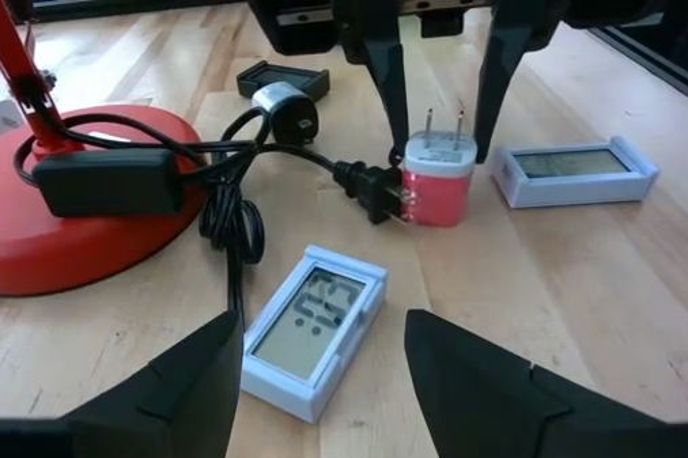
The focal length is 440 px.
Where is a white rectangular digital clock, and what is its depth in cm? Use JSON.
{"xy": [305, 335], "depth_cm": 15.2}
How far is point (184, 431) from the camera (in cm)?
6.3
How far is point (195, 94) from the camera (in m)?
0.352
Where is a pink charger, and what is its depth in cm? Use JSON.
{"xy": [441, 150], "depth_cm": 19.2}
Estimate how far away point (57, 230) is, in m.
0.190
